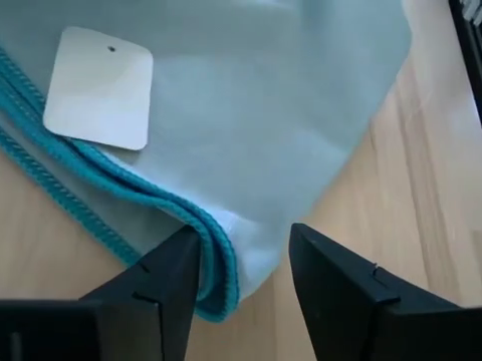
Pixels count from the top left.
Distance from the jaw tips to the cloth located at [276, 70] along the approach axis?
Approx. 3.1 inches

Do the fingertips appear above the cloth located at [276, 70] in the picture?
No

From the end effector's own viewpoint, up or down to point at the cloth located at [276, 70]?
Up

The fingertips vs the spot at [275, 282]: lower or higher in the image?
Higher

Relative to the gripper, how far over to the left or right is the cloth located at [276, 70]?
0.8 inches right

